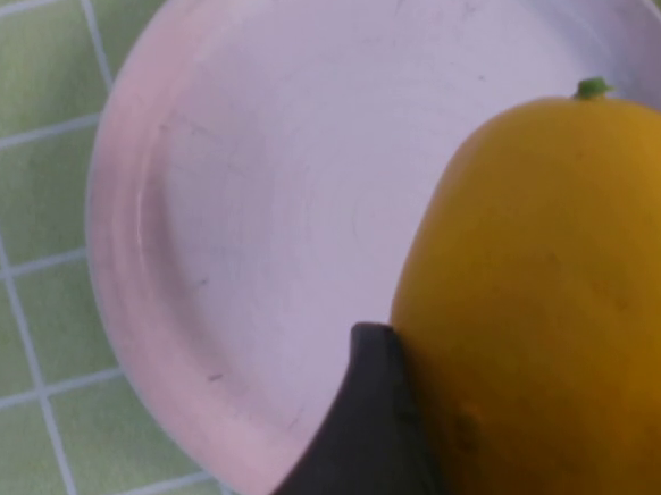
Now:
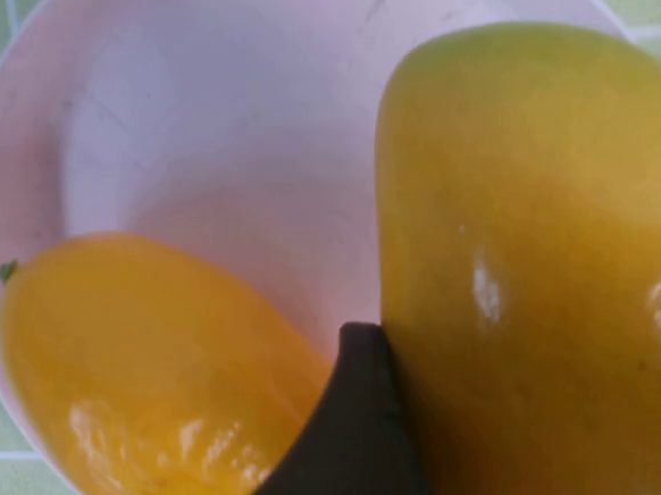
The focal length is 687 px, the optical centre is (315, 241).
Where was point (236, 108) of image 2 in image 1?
[305, 101]
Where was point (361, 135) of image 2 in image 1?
[412, 100]
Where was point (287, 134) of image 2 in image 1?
[352, 113]
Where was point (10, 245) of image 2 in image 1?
[130, 260]
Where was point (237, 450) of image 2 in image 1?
hidden
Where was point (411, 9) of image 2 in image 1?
out of view
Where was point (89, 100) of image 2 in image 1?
[181, 121]
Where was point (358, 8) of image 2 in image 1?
[389, 2]
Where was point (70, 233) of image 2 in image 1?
[178, 243]
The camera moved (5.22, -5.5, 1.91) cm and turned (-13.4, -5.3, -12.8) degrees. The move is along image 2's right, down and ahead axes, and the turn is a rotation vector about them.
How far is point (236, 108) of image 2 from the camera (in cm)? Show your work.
Match in image 1: (305, 101)
Lens distortion: small
With the camera's turn undone = (305, 101) rotated by (13.4, 5.3, 12.8) degrees = (423, -69)
Parallax in x = 423 − 236 = 187 px
Pixels from centre = 423 − 315 = 108 px
Depth = (focal length × move right − pixels from centre × move ahead) ÷ parallax = (687 × 5.22 − 108 × 1.91) ÷ 187 = (3586.14 − 206.28) ÷ 187 = 3379.86 ÷ 187 = 18.1 cm
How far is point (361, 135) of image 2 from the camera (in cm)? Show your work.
Match in image 1: (412, 100)
Lens distortion: small
With the camera's turn undone = (412, 100) rotated by (13.4, 5.3, 12.8) degrees = (539, -47)
Parallax in y = -47 − 135 = -182 px
Pixels from centre = -47 − 241 = -288 px
Depth = (focal length × move down − pixels from centre × move ahead) ÷ parallax = (687 × (-5.5) − (-288) × 1.91) ÷ (-182) = (-3778.5 − (-550.08)) ÷ (-182) = -3228.42 ÷ (-182) = 17.7 cm
